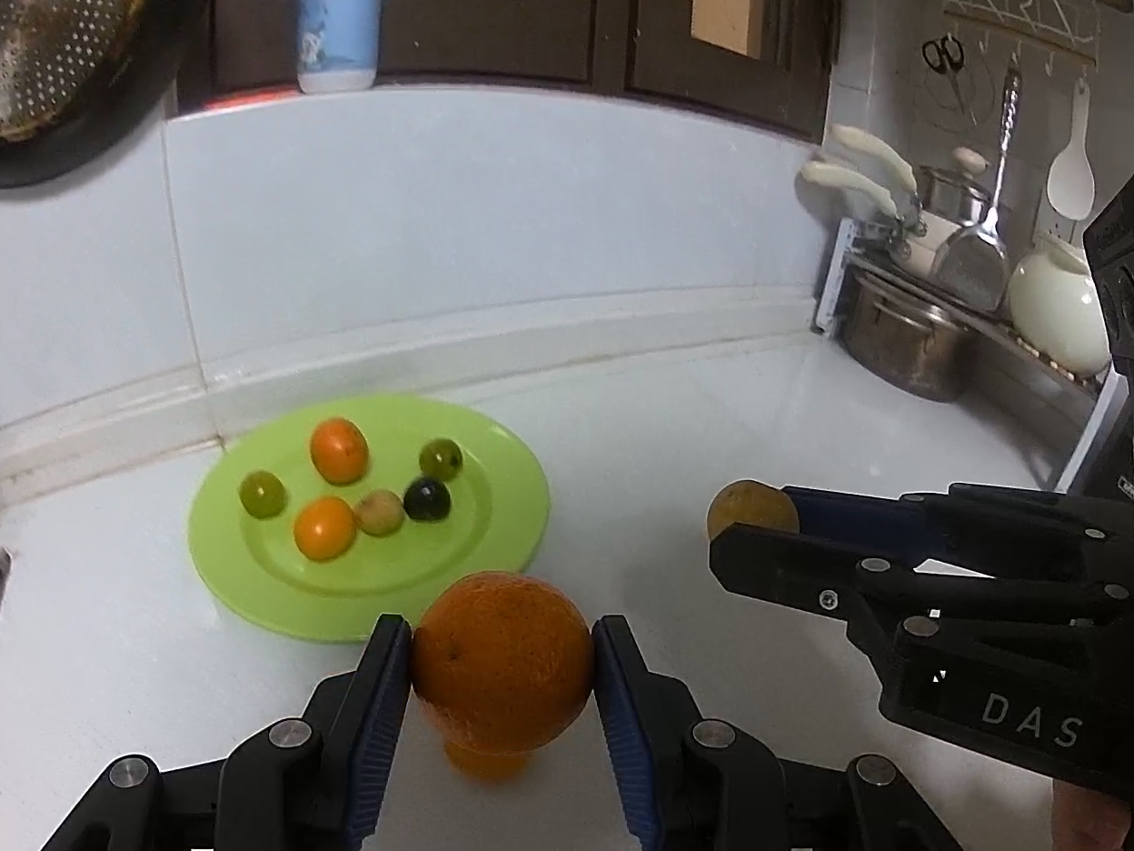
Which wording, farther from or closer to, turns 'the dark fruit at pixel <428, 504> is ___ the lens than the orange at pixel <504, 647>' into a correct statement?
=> Farther from
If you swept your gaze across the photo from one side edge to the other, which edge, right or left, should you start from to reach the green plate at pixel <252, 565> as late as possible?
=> Right
